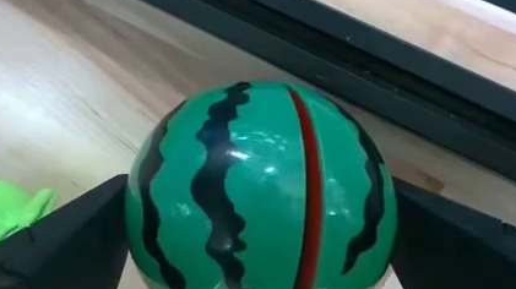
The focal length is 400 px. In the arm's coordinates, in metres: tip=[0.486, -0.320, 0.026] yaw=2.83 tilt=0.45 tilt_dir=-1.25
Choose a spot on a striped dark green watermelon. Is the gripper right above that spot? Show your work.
Striped dark green watermelon: at (253, 174)
Spot straight below the gripper: (264, 191)
Offset right in the picture: about 0.005 m (as if seen from straight overhead; perspective puts the point's pixel left of the landing spot)
Offset up in the picture: about 0.009 m
Picture right, in the arm's axes = (cos(yaw), sin(yaw)) = (cos(2.83), sin(2.83)) = (-0.952, 0.307)
Picture up, in the arm's axes = (-sin(yaw), cos(yaw)) = (-0.307, -0.952)
Move = offset right * picture right + offset up * picture up = 0.005 * (-0.952, 0.307) + 0.009 * (-0.307, -0.952) = (-0.008, -0.007) m
New position = tip + move = (0.486, -0.320) + (-0.008, -0.007) = (0.478, -0.327) m
Length of the move = sqrt((-0.008)^2 + (-0.007)^2) = 0.011 m
Lined up (within 0.02 m)? 0.011 < 0.02, so yes
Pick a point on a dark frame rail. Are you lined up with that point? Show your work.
Dark frame rail: at (327, 39)
Spot straight below the gripper: (264, 191)
Offset right in the picture: about 0.017 m
Offset up in the picture: about 0.042 m
Picture right, in the arm's axes = (cos(yaw), sin(yaw)) = (cos(2.83), sin(2.83)) = (-0.952, 0.307)
Picture up, in the arm's axes = (-sin(yaw), cos(yaw)) = (-0.307, -0.952)
Move = offset right * picture right + offset up * picture up = 0.017 * (-0.952, 0.307) + 0.042 * (-0.307, -0.952) = (-0.029, -0.035) m
New position = tip + move = (0.486, -0.320) + (-0.029, -0.035) = (0.457, -0.355) m
Length of the move = sqrt((-0.029)^2 + (-0.035)^2) = 0.045 m
Lined up (within 0.02 m)? 0.045 >= 0.02, so no
